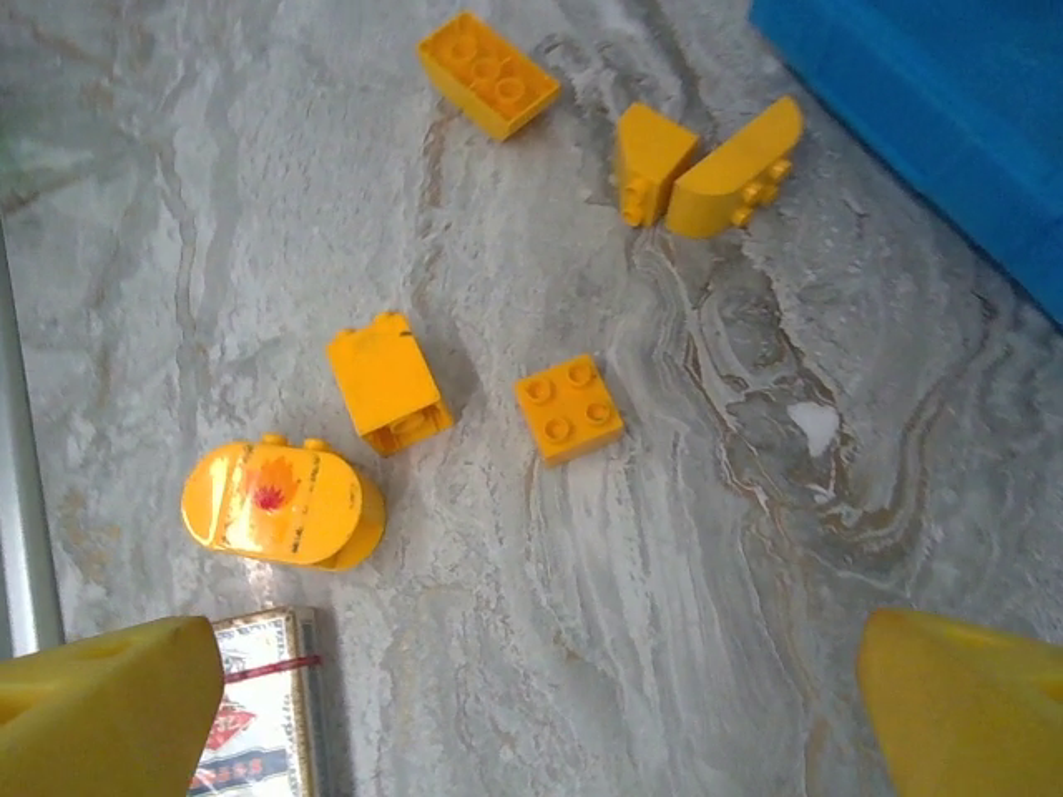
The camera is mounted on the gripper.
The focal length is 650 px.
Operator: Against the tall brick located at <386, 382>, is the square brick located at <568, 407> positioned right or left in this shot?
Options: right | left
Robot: right
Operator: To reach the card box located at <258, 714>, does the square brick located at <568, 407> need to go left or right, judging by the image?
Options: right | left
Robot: left
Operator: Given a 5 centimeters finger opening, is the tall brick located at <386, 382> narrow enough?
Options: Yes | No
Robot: Yes
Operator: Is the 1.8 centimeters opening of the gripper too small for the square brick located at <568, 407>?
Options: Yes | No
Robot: Yes
